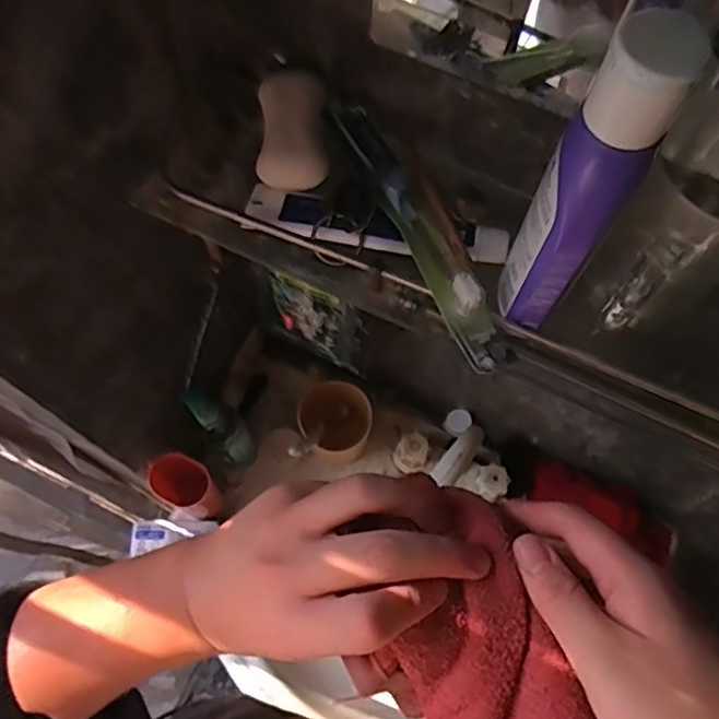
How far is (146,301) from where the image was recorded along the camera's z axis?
1.888 feet

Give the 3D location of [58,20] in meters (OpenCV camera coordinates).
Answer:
(-0.167, -0.189, 0.354)

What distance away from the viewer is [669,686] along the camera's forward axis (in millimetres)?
252

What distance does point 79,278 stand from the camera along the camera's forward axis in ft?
1.56

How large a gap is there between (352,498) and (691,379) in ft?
1.14

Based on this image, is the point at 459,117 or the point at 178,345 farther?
the point at 178,345

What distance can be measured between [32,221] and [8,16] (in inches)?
4.62

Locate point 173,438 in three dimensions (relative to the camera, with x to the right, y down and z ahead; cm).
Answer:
(-21.6, 9.2, 73.8)

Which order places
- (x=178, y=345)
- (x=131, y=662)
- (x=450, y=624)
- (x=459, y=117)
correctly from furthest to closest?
(x=178, y=345), (x=459, y=117), (x=131, y=662), (x=450, y=624)

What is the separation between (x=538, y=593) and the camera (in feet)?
0.98

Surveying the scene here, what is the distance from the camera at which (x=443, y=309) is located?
0.35 metres

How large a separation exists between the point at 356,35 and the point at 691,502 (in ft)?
2.02

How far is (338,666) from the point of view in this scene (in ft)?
2.48

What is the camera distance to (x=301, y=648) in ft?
0.93

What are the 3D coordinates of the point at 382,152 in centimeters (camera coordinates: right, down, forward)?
(1.4, -12.8, 39.3)

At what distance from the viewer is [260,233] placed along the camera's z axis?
397 mm

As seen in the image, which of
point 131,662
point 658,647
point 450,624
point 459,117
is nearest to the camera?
point 658,647

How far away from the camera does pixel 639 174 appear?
0.824 feet

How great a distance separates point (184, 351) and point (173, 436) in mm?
124

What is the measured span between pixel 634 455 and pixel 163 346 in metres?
0.51

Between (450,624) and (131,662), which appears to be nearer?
(450,624)

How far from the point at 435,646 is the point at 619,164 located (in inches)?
8.85
